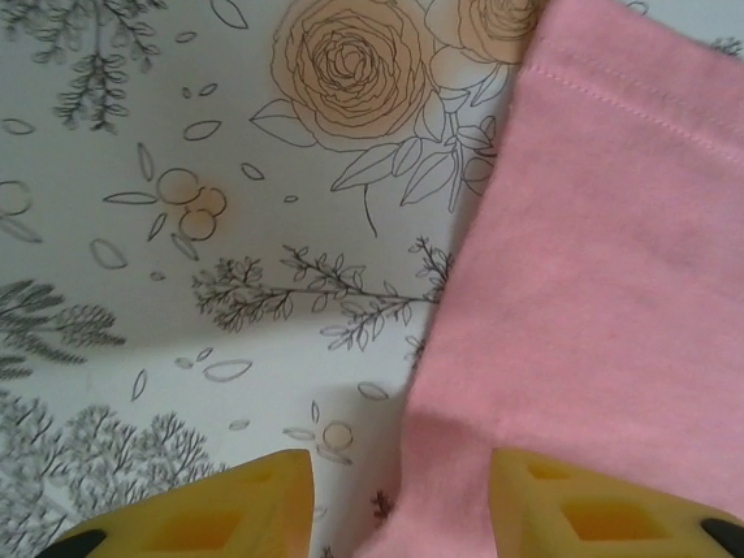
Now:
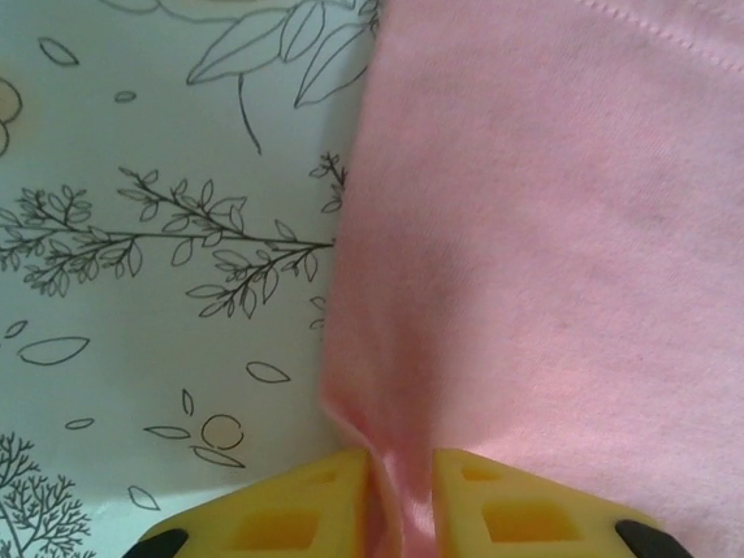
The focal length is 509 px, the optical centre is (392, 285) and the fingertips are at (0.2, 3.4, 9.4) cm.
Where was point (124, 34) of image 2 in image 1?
[294, 160]
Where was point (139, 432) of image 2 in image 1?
[279, 433]
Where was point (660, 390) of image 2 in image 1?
[686, 396]
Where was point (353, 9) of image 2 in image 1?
[440, 143]
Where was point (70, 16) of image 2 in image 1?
[262, 149]
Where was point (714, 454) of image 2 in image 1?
[729, 455]
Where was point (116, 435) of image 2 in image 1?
[263, 434]
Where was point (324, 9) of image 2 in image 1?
[422, 143]
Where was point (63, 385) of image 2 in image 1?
[231, 395]
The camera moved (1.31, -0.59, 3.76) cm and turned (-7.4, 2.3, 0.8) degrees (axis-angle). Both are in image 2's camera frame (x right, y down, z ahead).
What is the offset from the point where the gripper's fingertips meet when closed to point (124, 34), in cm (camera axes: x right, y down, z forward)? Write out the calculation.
In image 1: (294, 160)
Lens distortion: small
Corrected for the turn = (294, 160) rotated by (7.4, -2.3, -0.8) degrees = (266, 88)
Disparity in x = 266 - 124 = 142 px
Pixels from centre = 266 - 392 = -126 px
Depth = (focal length · move right - pixels from centre · move ahead) / disparity = (509 · 1.31 - (-126) · 3.76) / 142 = (666.79 - (-473.76)) / 142 = 1140.55 / 142 = 8.0 cm
Right of the camera = (x - centre x) · depth / focal length = (124 - 392) · 8.0 / 509 = -4.2 cm
Down from the camera = (y - centre y) · depth / focal length = (34 - 285) · 8.0 / 509 = -3.9 cm
Offset = (right, down, depth) - fingertips = (-4.2, -3.9, 8.0) - (0.2, 3.4, 9.4) = (-4.4, -7.3, -1.4) cm
Would closing now pinch that exact spot? no
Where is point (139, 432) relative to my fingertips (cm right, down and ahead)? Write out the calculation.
In image 1: (279, 433)
Lens distortion: small
Corrected for the turn = (279, 433) rotated by (7.4, -2.3, -0.8) degrees = (263, 367)
Disparity in x = 263 - 139 = 124 px
Pixels from centre = 263 - 392 = -129 px
Depth = (focal length · move right - pixels from centre · move ahead) / disparity = (509 · 1.31 - (-129) · 3.76) / 124 = (666.79 - (-485.04)) / 124 = 1151.83 / 124 = 9.3 cm
Right of the camera = (x - centre x) · depth / focal length = (139 - 392) · 9.3 / 509 = -4.6 cm
Down from the camera = (y - centre y) · depth / focal length = (432 - 285) · 9.3 / 509 = 2.7 cm
Offset = (right, down, depth) - fingertips = (-4.6, 2.7, 9.3) - (0.2, 3.4, 9.4) = (-4.8, -0.7, -0.1) cm
Would closing now pinch that exact spot? maybe
